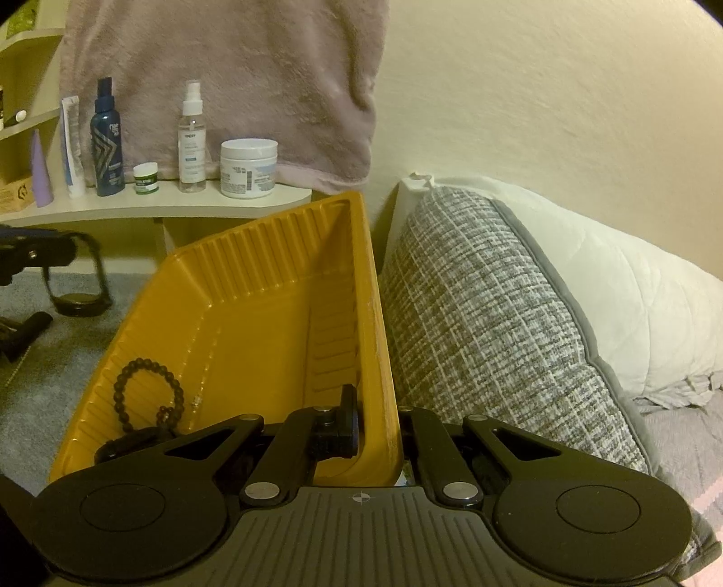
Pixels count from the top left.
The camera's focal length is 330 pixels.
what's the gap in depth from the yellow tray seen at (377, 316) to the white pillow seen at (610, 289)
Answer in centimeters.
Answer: 20.0 cm.
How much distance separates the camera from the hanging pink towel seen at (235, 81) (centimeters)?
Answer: 29.2 cm.
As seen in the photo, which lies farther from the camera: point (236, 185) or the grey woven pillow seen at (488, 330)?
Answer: Point (236, 185).
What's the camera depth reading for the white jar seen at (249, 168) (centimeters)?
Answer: 30.7 cm.
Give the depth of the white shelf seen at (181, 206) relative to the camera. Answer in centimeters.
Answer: 30.4 cm.
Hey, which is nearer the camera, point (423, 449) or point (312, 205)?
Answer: Point (423, 449).
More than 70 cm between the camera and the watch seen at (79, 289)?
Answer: No.
